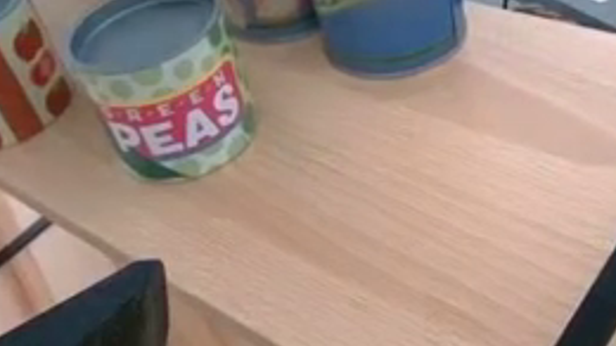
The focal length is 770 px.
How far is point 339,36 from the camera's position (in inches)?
13.26

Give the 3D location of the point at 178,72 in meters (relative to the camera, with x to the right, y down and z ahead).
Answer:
(-0.047, -0.037, 0.287)

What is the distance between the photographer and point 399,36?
0.33 metres

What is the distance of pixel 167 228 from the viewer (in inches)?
11.76

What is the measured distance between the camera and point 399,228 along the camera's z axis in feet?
0.89

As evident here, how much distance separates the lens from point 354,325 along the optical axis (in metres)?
0.25

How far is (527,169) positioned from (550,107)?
0.121 feet

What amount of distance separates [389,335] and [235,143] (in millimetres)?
116

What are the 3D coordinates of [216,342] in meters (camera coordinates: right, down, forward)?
(-0.051, 0.095, 0.437)

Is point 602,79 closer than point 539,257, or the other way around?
point 539,257

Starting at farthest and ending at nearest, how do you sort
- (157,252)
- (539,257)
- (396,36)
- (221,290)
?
(396,36) > (157,252) > (221,290) > (539,257)

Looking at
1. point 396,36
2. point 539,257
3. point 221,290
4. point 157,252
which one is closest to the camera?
point 539,257

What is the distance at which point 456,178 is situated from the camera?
285mm

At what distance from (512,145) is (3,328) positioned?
1.128 ft

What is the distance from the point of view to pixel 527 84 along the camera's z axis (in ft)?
1.04

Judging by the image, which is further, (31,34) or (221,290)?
(31,34)

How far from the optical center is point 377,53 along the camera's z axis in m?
0.34

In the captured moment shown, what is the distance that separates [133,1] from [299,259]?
133 mm

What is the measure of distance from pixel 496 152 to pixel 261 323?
0.11 meters

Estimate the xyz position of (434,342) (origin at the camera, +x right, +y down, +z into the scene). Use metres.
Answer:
(0.039, 0.052, 0.236)

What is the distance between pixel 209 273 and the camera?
0.28m

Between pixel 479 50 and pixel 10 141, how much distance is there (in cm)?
22.0
